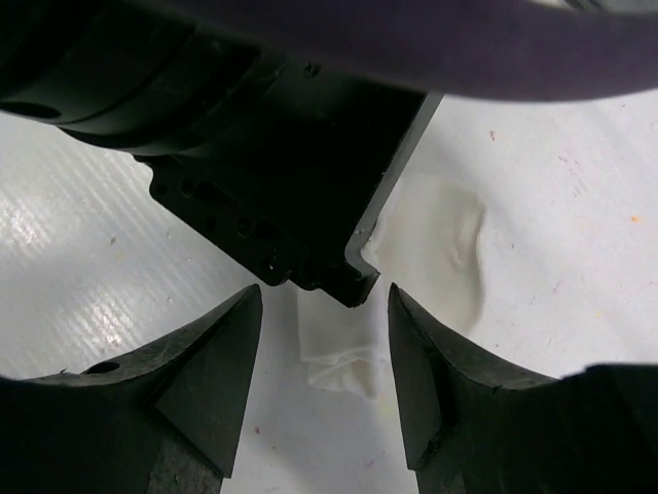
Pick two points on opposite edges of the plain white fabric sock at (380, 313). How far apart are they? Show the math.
Physical size ≈ 13.3 cm
Endpoints: (314, 386), (482, 203)
Apparent size = √((482 - 314)² + (386 - 203)²) = 248 px
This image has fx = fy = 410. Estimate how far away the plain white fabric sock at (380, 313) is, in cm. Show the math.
Distance from the camera = focal length · physical size / apparent size = 410 · 13.3 / 248 = 22.0 cm
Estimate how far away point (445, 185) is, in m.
0.223
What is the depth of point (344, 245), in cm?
8.6
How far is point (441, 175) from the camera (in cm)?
22.3
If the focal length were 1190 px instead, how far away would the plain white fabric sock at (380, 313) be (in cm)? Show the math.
Distance from the camera = focal length · physical size / apparent size = 1190 · 13.3 / 248 = 63.8 cm
